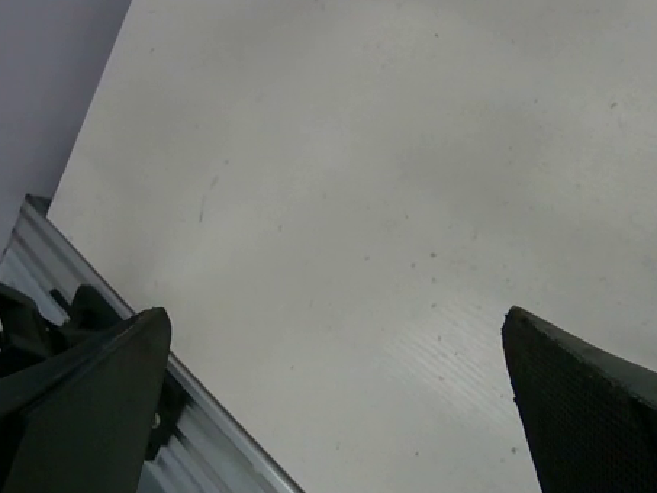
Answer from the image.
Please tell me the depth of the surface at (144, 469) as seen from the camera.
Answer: It's about 49.7 centimeters away.
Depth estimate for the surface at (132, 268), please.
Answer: It's 56.3 centimeters away.
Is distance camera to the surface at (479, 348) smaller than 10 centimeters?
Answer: no
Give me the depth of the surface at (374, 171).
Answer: Estimated at 40.2 centimeters.
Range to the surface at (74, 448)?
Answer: It's 9.7 centimeters away.
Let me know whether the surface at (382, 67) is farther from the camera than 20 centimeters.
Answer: yes
